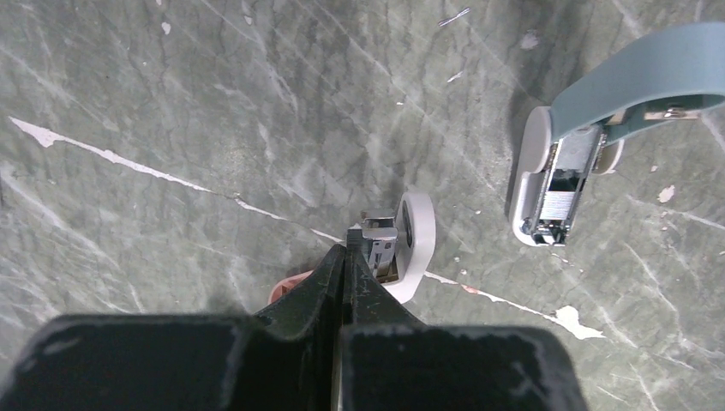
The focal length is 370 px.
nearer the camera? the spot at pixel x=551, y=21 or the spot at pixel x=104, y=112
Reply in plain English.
Comparing the spot at pixel x=551, y=21 with the spot at pixel x=104, y=112, the nearer to the camera is the spot at pixel x=551, y=21.
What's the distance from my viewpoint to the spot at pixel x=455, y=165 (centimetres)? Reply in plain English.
From where the picture was taken, the spot at pixel x=455, y=165 is about 16.7 cm away.
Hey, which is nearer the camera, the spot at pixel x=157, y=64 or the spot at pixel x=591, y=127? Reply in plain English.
Comparing the spot at pixel x=157, y=64 with the spot at pixel x=591, y=127, the nearer to the camera is the spot at pixel x=591, y=127.
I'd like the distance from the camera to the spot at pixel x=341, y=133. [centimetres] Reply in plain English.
The distance from the camera to the spot at pixel x=341, y=133 is 16.6 cm.
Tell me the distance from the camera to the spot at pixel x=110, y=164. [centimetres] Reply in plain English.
Measured from the camera, the spot at pixel x=110, y=164 is 18.5 cm away.
